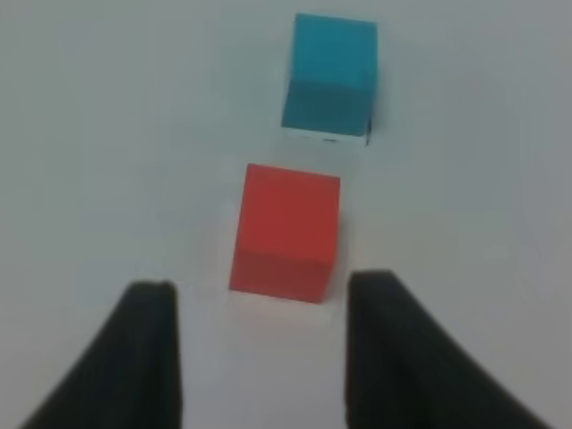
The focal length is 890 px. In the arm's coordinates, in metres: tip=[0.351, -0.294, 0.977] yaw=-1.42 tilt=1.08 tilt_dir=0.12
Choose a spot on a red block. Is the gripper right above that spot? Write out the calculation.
Red block: at (286, 247)
Spot straight below the gripper: below the picture
Offset right in the picture: about 0.031 m
Offset up in the picture: about 0.121 m
Picture right, in the arm's axes = (cos(yaw), sin(yaw)) = (cos(-1.42), sin(-1.42)) = (0.150, -0.989)
Picture up, in the arm's axes = (-sin(yaw), cos(yaw)) = (0.989, 0.150)
Move = offset right * picture right + offset up * picture up = 0.031 * (0.150, -0.989) + 0.121 * (0.989, 0.150) = (0.124, -0.013) m
Goal = tip + move = (0.351, -0.294) + (0.124, -0.013) = (0.475, -0.307) m
Distance to move = sqrt(0.124^2 + (-0.013)^2) = 0.125 m
Lined up (within 0.02 m)? 0.125 >= 0.02, so no
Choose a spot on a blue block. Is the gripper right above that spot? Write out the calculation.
Blue block: at (335, 76)
Spot straight below the gripper: below the picture
Offset right in the picture: about 0.059 m
Offset up in the picture: about 0.209 m
Picture right, in the arm's axes = (cos(yaw), sin(yaw)) = (cos(-1.42), sin(-1.42)) = (0.150, -0.989)
Picture up, in the arm's axes = (-sin(yaw), cos(yaw)) = (0.989, 0.150)
Move = offset right * picture right + offset up * picture up = 0.059 * (0.150, -0.989) + 0.209 * (0.989, 0.150) = (0.216, -0.027) m
Goal = tip + move = (0.351, -0.294) + (0.216, -0.027) = (0.567, -0.321) m
Distance to move = sqrt(0.216^2 + (-0.027)^2) = 0.218 m
Lined up (within 0.02 m)? 0.218 >= 0.02, so no
